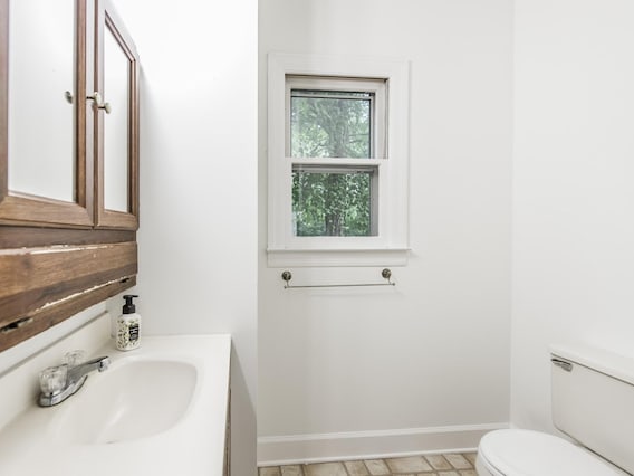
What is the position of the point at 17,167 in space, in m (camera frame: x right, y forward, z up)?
(-0.46, 0.61, 0.11)

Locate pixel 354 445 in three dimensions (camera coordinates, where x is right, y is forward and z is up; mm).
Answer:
(194, 2051, -1073)

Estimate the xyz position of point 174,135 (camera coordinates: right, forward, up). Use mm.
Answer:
(-499, 1394, 358)

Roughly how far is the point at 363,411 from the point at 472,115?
5.50 ft

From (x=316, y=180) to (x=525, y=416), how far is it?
1.65 m

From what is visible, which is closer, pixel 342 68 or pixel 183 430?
pixel 183 430

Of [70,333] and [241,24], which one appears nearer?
[70,333]

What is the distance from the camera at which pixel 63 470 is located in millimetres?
614

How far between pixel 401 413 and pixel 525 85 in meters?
1.85

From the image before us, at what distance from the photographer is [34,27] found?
26.1 inches

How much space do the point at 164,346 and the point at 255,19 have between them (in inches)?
45.9

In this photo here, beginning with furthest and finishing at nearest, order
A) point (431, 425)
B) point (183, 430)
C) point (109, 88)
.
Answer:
point (431, 425) > point (109, 88) > point (183, 430)

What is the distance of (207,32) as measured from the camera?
1398 millimetres

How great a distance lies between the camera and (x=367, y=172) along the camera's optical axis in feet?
7.07

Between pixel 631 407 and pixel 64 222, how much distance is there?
1741 millimetres

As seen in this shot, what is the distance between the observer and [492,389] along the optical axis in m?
2.16

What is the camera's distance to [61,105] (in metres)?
0.78

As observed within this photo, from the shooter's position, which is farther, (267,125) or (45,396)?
(267,125)

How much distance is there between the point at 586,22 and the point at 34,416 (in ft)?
7.67

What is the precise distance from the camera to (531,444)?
1.43 meters

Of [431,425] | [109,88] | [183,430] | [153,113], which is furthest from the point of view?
[431,425]

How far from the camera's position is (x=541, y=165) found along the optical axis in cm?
194

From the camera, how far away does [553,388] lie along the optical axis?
1.67m
